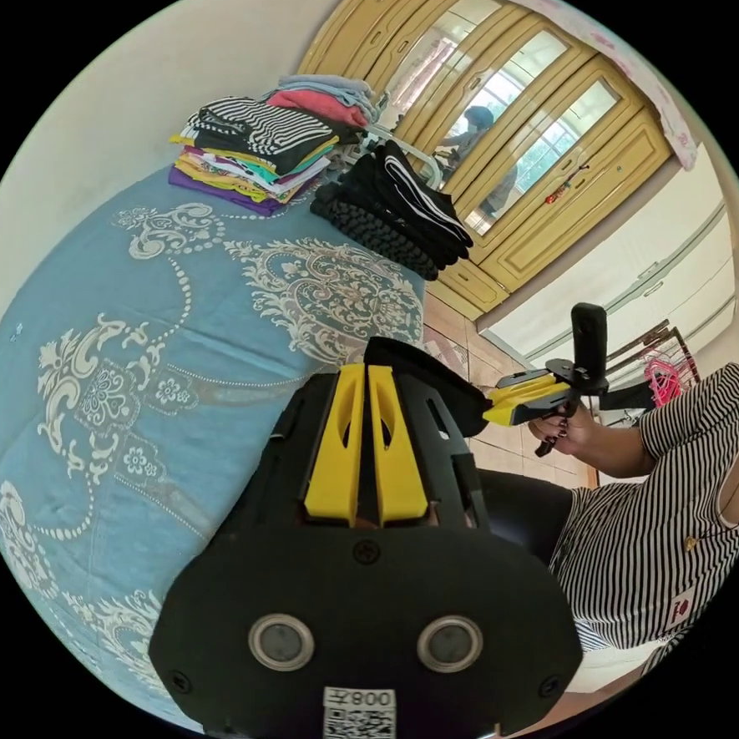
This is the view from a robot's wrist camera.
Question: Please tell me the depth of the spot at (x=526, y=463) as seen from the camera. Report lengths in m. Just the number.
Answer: 1.304

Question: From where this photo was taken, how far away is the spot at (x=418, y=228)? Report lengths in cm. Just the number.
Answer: 48.7

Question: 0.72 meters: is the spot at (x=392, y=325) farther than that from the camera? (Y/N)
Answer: N

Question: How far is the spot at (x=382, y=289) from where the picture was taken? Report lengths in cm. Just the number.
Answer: 48.6

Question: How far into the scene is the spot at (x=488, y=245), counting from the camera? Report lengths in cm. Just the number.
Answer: 109.7

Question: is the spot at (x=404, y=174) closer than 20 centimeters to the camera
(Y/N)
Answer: N

